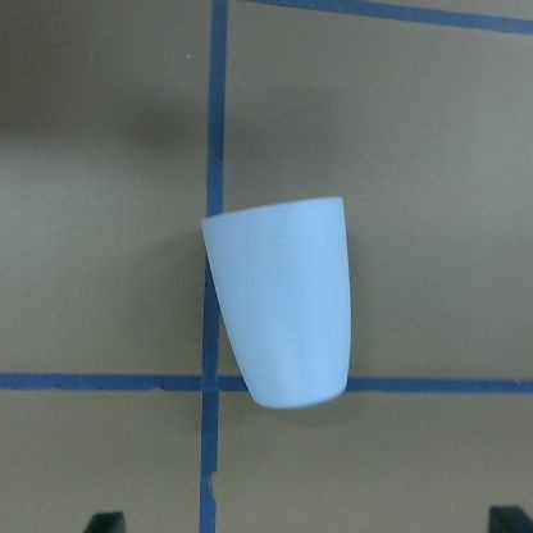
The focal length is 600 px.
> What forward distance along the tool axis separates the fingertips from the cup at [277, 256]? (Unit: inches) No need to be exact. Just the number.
5
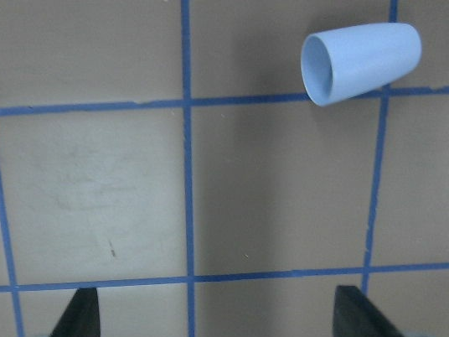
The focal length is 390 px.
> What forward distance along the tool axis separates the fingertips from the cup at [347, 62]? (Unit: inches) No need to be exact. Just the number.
11
